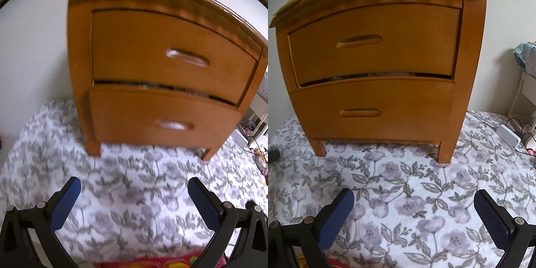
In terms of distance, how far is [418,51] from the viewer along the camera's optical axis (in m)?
0.24

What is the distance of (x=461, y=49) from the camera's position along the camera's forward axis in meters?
0.22

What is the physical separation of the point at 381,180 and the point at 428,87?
274mm

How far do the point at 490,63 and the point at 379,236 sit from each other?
783mm

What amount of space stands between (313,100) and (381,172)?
0.28 meters

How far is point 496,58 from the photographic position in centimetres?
50.2

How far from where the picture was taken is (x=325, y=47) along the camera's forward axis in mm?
238

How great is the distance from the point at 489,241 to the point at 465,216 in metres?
0.10

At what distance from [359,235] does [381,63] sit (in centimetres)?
38.5

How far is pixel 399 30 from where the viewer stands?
21.7cm

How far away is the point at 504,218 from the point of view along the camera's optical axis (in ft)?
0.20

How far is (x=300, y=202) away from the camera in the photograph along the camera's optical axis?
320 millimetres

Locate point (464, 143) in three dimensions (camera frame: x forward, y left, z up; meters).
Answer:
(0.492, -0.229, -0.031)

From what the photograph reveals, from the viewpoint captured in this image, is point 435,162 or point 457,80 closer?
point 457,80

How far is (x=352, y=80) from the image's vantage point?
26.8 cm

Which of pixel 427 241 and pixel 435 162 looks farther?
pixel 435 162

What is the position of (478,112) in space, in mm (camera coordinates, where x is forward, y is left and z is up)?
(653, -383, 116)

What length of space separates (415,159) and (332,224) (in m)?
0.38

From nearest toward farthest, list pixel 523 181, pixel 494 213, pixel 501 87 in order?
pixel 494 213, pixel 523 181, pixel 501 87

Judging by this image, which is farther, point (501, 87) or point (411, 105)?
point (501, 87)

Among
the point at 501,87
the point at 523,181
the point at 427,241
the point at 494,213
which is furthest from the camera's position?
the point at 501,87

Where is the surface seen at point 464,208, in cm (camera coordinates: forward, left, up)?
(31.2, -16.1, -19.2)

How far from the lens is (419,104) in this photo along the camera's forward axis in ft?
0.98
